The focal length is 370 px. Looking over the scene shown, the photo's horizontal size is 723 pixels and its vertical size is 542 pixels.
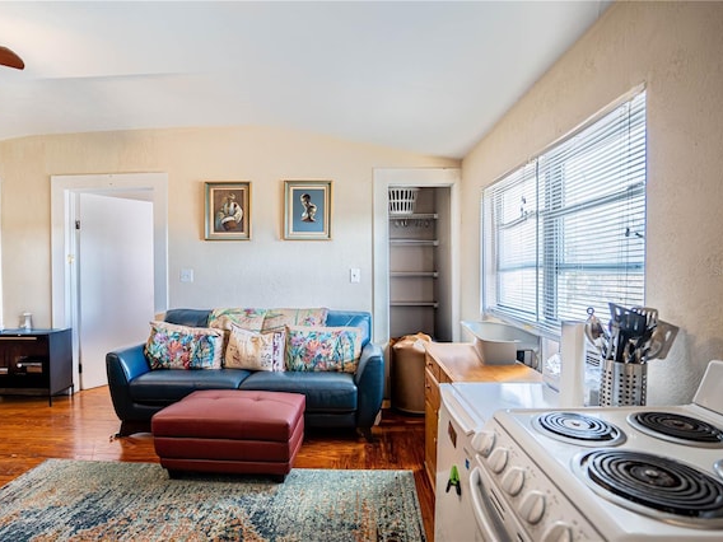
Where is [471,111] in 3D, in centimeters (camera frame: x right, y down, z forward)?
(73, -106, 245)

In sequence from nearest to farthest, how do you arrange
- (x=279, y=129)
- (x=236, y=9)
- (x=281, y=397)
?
1. (x=236, y=9)
2. (x=281, y=397)
3. (x=279, y=129)

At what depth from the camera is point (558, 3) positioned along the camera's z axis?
57.7 inches

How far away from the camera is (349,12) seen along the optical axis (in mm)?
1700

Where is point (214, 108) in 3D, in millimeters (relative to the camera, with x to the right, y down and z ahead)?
(-1204, -1324, 2957)

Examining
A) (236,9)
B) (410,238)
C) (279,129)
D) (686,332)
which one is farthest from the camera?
(410,238)

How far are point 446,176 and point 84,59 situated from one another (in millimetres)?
2802

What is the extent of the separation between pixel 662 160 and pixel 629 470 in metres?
1.00

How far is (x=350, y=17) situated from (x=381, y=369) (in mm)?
2107

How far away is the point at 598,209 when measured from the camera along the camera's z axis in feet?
5.05

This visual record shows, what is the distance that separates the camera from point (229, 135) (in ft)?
11.3

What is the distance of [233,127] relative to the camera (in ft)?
11.3

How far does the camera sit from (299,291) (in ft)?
11.3

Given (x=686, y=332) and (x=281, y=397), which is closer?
(x=686, y=332)

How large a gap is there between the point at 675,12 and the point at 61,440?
13.0ft

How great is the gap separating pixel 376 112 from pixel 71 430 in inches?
132

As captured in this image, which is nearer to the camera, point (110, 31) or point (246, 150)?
point (110, 31)

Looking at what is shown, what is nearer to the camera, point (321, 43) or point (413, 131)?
point (321, 43)

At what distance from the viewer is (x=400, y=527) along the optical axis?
1.74 m

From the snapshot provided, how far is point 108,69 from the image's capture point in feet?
7.60

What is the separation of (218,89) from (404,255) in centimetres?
243

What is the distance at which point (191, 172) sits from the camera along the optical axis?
3.43 metres

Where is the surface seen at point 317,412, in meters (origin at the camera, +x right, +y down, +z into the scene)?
(-0.31, 1.00, 2.56)
